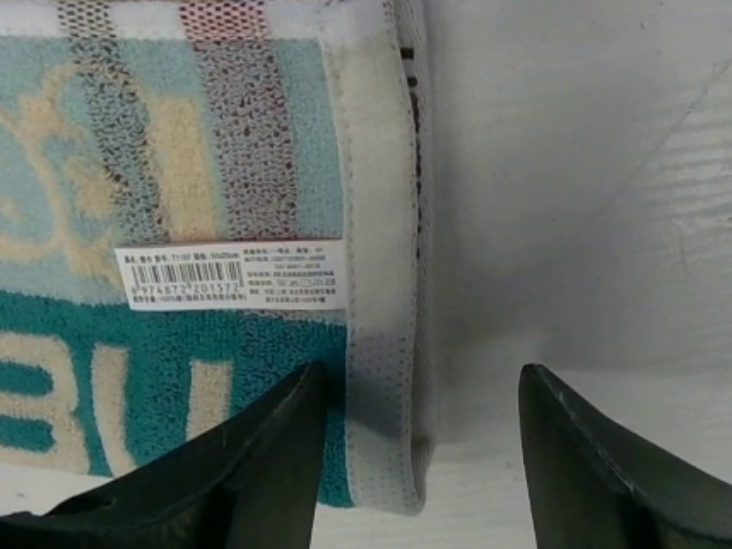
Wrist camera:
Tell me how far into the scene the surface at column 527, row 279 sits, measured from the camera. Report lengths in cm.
14.5

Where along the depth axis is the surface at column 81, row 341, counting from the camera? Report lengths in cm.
17.2

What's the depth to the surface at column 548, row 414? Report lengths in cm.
11.3

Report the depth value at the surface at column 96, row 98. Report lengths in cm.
14.8

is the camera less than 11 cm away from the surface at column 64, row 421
No.

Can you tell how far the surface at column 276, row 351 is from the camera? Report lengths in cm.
15.7

